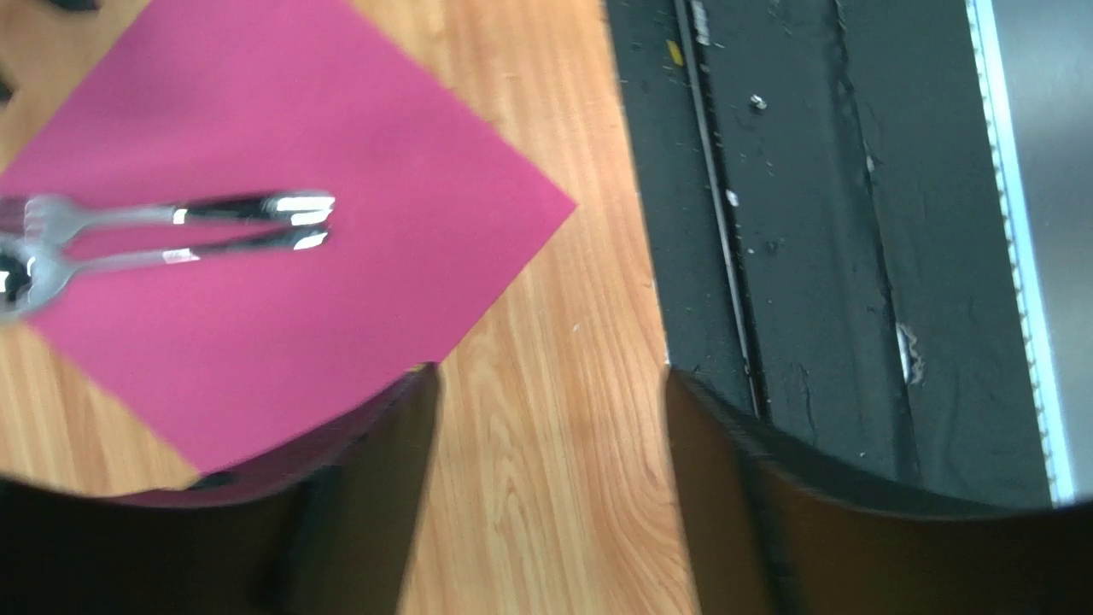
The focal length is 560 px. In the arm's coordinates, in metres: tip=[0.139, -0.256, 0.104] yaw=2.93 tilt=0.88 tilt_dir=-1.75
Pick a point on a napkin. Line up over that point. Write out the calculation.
Napkin: pixel (248, 95)
Spot straight below the gripper: (560, 355)
Error right in the image ~ -0.140 m
Error up in the image ~ 0.114 m
Image right, in the arm's axes = (cos(yaw), sin(yaw)) = (cos(2.93), sin(2.93)) = (-0.978, 0.210)
Image up, in the arm's axes = (-sin(yaw), cos(yaw)) = (-0.210, -0.978)
Move = error right * image right + error up * image up = -0.140 * (-0.978, 0.210) + 0.114 * (-0.210, -0.978) = (0.113, -0.141) m
New position = tip + move = (0.139, -0.256) + (0.113, -0.141) = (0.252, -0.397) m
Length of the move = sqrt(0.113**2 + (-0.141)**2) = 0.181 m
Lined up to begin with (within 0.02 m)? 0.181 >= 0.02, so no
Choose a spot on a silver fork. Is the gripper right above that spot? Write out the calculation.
Silver fork: pixel (47, 219)
Spot straight below the gripper: (560, 355)
Error right in the image ~ -0.230 m
Error up in the image ~ 0.058 m
Image right, in the arm's axes = (cos(yaw), sin(yaw)) = (cos(2.93), sin(2.93)) = (-0.978, 0.210)
Image up, in the arm's axes = (-sin(yaw), cos(yaw)) = (-0.210, -0.978)
Move = error right * image right + error up * image up = -0.230 * (-0.978, 0.210) + 0.058 * (-0.210, -0.978) = (0.213, -0.105) m
New position = tip + move = (0.139, -0.256) + (0.213, -0.105) = (0.352, -0.361) m
Length of the move = sqrt(0.213**2 + (-0.105)**2) = 0.237 m
Lined up (within 0.02 m)? 0.237 >= 0.02, so no
